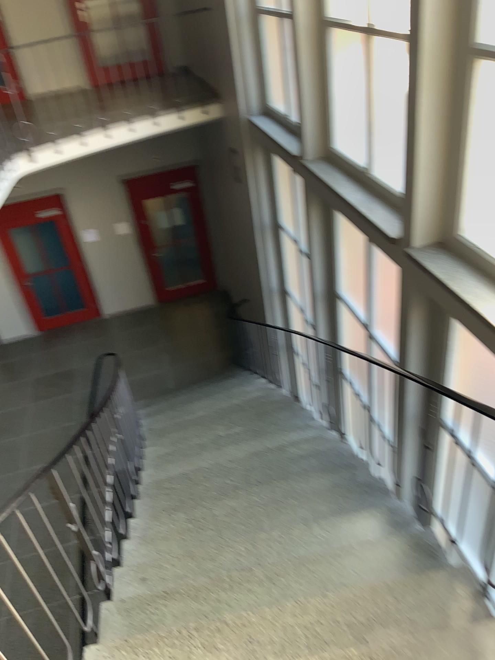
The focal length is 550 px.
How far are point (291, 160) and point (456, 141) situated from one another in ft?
7.07

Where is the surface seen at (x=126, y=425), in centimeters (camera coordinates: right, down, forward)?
(-90, 71, 403)

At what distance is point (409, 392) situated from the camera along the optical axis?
332 centimetres

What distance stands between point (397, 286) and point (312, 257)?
4.45ft

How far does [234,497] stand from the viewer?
3.62 meters

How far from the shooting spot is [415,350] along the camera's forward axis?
3117 mm

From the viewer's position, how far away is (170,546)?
307 centimetres

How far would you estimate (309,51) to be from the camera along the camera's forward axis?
3.74 meters

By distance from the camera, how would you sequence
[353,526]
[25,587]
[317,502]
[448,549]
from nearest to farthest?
[25,587]
[448,549]
[353,526]
[317,502]

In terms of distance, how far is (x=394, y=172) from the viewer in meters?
3.62

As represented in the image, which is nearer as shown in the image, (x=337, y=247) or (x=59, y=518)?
(x=59, y=518)

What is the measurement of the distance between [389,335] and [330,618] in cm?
218

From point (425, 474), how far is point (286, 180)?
2.98 metres

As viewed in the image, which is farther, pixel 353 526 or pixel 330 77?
pixel 330 77

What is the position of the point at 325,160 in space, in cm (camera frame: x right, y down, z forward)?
(56, -123, 402)

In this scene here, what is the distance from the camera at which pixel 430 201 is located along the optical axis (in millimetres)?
2645

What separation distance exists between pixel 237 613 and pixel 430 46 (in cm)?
252

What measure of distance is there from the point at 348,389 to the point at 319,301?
1084mm

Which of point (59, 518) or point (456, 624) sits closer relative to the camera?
point (456, 624)

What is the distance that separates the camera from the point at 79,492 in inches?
102

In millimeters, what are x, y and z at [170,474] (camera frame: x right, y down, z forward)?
(-617, 1151, 4324)

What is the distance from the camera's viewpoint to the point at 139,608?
2.46m

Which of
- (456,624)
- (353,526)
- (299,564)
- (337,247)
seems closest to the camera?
(456,624)
